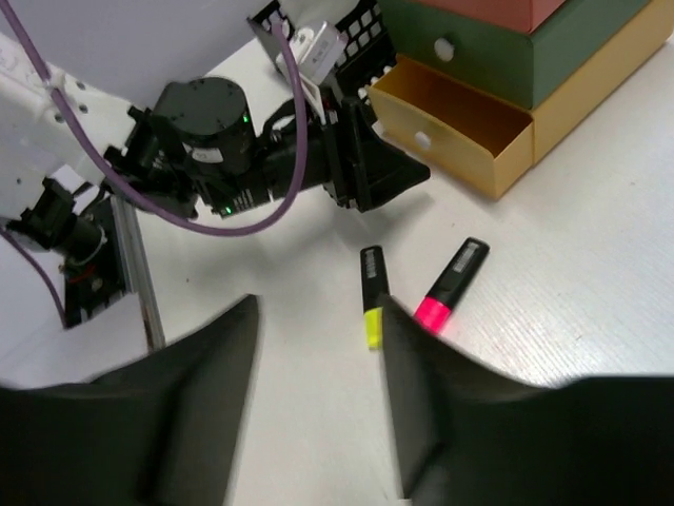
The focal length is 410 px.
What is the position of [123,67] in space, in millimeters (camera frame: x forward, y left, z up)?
(741, 388, 347)

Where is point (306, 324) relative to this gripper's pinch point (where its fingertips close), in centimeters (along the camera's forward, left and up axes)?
(27.5, 2.5, -5.0)

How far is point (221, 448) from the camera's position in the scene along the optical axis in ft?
0.32

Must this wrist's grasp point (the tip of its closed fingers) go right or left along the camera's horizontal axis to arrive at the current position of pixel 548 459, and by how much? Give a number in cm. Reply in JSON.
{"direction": "right", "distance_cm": 2.7}

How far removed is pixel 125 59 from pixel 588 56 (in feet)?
2.40

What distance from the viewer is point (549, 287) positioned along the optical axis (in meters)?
0.35

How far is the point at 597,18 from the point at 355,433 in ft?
1.29

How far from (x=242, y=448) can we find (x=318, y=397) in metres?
0.09

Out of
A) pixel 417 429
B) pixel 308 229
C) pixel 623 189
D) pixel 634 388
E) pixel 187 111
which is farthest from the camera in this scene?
pixel 308 229

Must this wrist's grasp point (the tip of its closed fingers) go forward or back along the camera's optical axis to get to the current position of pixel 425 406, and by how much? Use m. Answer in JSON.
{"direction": "back", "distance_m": 0.075}

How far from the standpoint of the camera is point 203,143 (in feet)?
0.95

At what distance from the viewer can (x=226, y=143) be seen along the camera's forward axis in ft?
0.97

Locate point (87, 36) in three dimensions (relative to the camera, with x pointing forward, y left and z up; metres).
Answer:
(0.687, 0.420, 0.375)

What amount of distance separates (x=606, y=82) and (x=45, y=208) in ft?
2.10

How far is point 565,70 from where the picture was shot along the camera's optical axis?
13.31 inches

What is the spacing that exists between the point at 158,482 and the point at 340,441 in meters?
0.31

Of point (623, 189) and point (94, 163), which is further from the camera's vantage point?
point (623, 189)

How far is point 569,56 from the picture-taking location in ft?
1.08

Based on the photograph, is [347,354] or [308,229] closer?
[347,354]

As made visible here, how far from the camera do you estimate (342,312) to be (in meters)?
0.41

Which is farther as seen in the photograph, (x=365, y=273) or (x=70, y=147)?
(x=365, y=273)

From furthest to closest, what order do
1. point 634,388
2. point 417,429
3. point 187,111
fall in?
point 187,111, point 417,429, point 634,388

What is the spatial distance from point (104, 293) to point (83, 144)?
0.31 meters

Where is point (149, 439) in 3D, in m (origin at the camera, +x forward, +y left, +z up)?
(0.060, 0.028, -0.026)

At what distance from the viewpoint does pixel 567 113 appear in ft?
1.25

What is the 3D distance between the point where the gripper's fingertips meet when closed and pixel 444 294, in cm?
23.9

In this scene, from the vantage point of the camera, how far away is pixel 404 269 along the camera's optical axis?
16.19 inches
